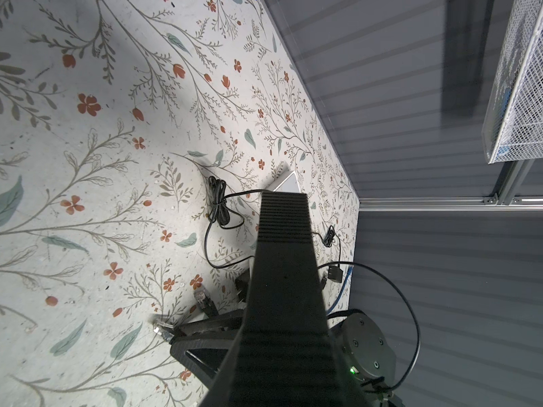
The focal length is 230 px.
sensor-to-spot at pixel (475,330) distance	63.6 centimetres
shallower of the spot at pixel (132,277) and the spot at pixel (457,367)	The spot at pixel (132,277)
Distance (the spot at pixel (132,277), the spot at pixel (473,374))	87.5 centimetres
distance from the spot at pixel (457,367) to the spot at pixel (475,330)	11.2 centimetres
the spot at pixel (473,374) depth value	60.3 centimetres
